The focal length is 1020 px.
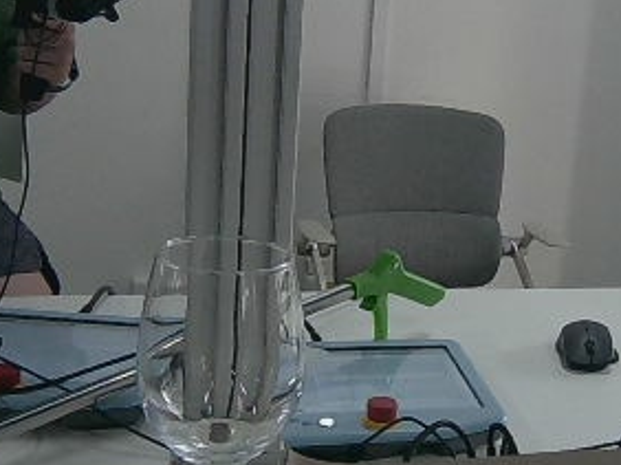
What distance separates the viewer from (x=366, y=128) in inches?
93.40

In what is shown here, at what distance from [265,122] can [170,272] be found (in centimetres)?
15.4

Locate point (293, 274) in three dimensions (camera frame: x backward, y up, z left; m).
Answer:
(-0.484, -0.020, 0.007)

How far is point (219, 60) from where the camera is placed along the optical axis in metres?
0.594

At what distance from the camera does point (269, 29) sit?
0.592m

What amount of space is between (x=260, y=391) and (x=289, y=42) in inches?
8.63

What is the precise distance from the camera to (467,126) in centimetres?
242.2

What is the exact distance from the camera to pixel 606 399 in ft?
3.542

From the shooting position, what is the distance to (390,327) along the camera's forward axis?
126.6 cm

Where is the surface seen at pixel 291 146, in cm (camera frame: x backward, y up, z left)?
(-61.1, 5.1, 1.1)

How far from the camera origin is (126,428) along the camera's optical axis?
3.217ft

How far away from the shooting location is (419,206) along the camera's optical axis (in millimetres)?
2407

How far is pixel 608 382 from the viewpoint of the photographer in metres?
1.131

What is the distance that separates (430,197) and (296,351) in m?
1.959

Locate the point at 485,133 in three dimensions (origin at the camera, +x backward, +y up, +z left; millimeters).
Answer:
(-2432, 239, -418)
